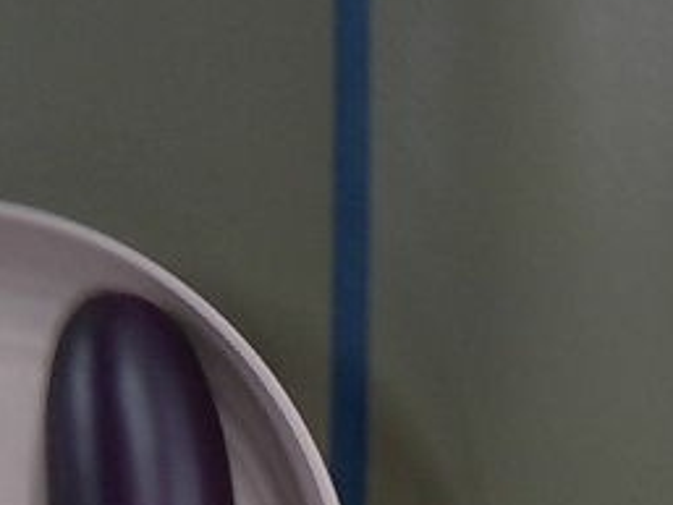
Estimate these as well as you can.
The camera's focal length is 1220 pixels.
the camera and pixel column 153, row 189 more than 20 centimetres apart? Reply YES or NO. YES.
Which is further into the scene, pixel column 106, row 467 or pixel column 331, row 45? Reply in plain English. Farther: pixel column 331, row 45
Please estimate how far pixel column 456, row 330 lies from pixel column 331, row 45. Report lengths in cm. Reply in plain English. I'd say 8.1 centimetres.
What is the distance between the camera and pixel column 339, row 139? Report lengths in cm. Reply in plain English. Maybe 31.8 centimetres.
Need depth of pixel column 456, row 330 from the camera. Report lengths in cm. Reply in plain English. Pixel column 456, row 330 sits about 29.9 centimetres away.
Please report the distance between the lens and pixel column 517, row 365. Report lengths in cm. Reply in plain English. Estimated at 29.3 centimetres.
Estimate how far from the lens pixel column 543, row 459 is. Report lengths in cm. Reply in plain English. Maybe 28.7 centimetres.
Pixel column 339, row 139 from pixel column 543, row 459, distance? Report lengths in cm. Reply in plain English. Just about 9.6 centimetres.
